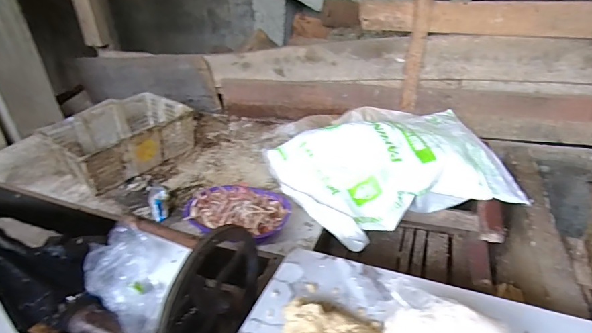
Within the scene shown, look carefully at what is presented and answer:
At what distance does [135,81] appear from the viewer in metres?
1.87

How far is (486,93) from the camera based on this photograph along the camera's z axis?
1465 mm

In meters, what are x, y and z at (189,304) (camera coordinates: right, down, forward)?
(-0.169, 0.219, 0.598)

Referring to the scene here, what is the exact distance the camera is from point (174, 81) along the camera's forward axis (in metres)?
1.85

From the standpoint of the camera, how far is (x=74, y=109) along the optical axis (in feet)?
6.46

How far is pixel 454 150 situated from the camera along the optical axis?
41.42 inches

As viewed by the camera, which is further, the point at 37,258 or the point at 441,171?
the point at 441,171

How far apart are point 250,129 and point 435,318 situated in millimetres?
1233

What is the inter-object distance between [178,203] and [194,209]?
178 mm

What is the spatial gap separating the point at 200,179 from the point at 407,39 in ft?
3.05

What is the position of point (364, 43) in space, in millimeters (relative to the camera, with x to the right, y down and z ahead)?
(270, -484, 1490)

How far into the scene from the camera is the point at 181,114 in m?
1.48

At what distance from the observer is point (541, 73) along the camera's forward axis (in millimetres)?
1363

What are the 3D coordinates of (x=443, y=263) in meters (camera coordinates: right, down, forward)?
(0.454, 0.299, 1.173)

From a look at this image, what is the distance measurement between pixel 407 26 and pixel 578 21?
53.8 cm

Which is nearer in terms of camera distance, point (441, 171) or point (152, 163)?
point (441, 171)

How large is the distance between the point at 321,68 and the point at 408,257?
2.712ft

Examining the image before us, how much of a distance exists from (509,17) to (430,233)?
0.78 m

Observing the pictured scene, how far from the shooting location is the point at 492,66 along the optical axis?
141.3cm

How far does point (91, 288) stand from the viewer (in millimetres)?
601

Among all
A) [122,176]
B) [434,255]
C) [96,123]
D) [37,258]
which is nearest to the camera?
[37,258]

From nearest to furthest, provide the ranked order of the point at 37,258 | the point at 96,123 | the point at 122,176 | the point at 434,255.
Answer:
the point at 37,258, the point at 434,255, the point at 122,176, the point at 96,123

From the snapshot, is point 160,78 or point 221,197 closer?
point 221,197
